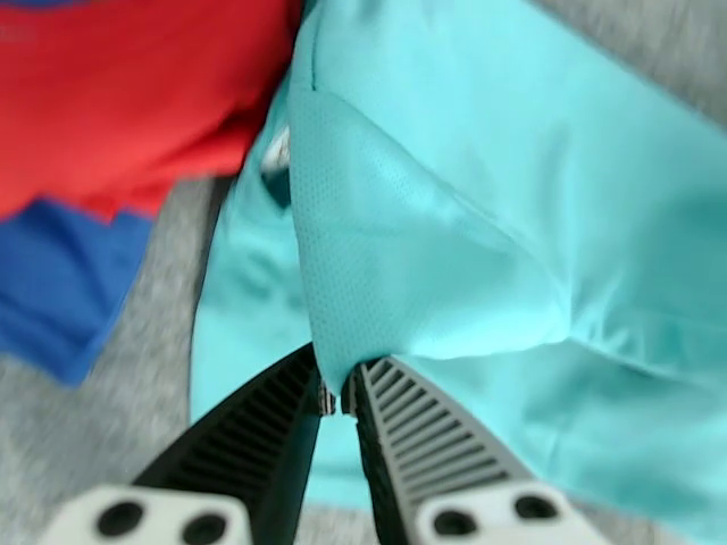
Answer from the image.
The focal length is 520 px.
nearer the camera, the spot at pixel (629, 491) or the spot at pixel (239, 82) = the spot at pixel (239, 82)
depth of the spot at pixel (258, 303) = 20.8 cm
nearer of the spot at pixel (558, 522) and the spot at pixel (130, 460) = the spot at pixel (558, 522)
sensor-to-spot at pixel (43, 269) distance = 20.5 cm
